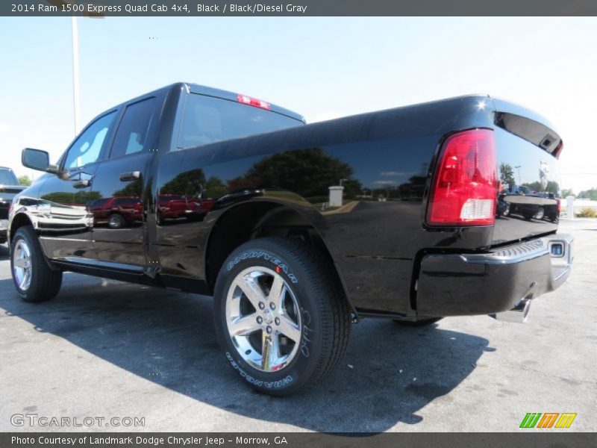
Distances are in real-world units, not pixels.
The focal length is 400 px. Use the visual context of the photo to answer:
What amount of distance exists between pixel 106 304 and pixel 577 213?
123 feet

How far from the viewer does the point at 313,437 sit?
1768mm

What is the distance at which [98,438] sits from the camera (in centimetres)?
177

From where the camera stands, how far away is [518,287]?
1621 mm

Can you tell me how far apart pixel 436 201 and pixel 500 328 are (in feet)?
7.73

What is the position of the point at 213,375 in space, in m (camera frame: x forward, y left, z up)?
(2.41, 0.51, -0.92)

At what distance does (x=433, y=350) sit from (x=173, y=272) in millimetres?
1925

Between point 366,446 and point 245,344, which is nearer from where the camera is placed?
point 366,446

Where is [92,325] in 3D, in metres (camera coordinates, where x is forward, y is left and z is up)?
(3.44, 1.78, -0.88)

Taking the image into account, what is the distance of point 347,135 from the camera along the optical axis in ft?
6.17

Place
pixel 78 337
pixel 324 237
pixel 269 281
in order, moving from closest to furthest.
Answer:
pixel 324 237, pixel 269 281, pixel 78 337

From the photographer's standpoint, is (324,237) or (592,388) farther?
(592,388)

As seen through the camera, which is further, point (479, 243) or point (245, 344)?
point (245, 344)

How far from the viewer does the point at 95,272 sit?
11.4ft

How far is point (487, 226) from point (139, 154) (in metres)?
2.44

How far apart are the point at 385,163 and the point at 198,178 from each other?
4.05ft

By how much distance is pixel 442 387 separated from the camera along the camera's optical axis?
2.27 metres

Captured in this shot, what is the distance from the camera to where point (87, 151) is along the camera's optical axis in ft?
12.6

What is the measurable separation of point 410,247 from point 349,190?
38cm

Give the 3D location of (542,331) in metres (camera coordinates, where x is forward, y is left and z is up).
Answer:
(3.31, -2.03, -0.90)

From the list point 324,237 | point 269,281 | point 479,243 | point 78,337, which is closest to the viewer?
point 479,243

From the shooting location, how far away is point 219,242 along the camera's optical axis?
2486mm

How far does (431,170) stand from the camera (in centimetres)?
161
